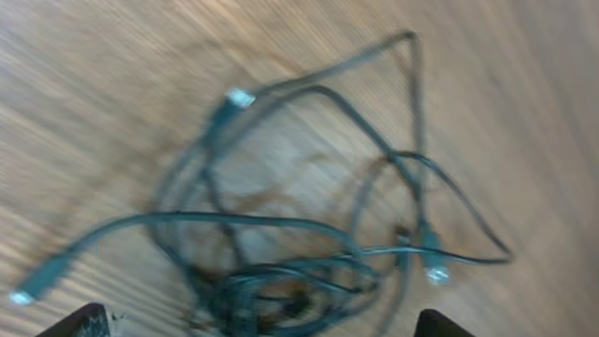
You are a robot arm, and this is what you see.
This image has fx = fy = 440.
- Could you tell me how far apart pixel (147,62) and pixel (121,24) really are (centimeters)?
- Approx. 1.9 cm.
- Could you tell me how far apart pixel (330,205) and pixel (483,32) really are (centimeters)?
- Approx. 15.5 cm.
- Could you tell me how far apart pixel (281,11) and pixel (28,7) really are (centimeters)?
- Approx. 11.5 cm.
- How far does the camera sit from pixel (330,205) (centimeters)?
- Approx. 27.8 cm.
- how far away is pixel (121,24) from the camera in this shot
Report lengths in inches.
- Approx. 7.3 in.
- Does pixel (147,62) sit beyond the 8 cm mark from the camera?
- Yep.
